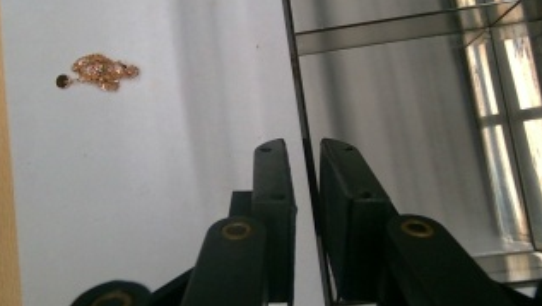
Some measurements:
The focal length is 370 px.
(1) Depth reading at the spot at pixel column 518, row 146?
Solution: 18 cm
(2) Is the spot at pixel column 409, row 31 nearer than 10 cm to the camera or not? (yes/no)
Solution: No
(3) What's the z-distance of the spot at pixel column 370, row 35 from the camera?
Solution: 19 cm
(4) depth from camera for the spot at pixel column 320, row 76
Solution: 18 cm
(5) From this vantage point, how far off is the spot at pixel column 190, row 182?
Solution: 18 cm
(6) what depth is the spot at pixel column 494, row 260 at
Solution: 18 cm
